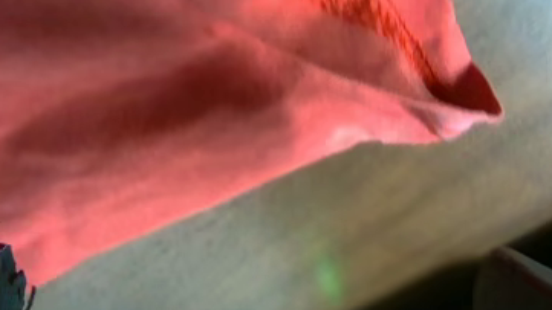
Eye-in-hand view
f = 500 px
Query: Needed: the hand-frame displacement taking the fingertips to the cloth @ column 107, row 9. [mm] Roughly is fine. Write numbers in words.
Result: Left: thirty-two millimetres, up: forty-one millimetres and forward: thirty-seven millimetres
